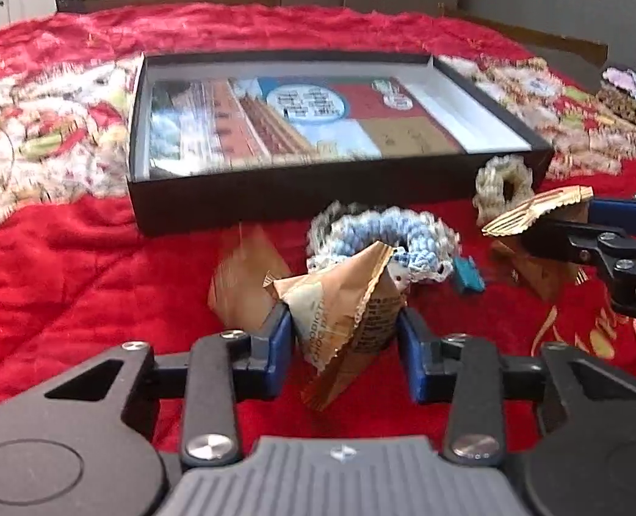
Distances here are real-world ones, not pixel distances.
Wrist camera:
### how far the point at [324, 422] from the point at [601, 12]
52.0 in

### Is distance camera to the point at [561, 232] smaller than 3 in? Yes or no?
no

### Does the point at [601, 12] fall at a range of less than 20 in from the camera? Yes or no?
no

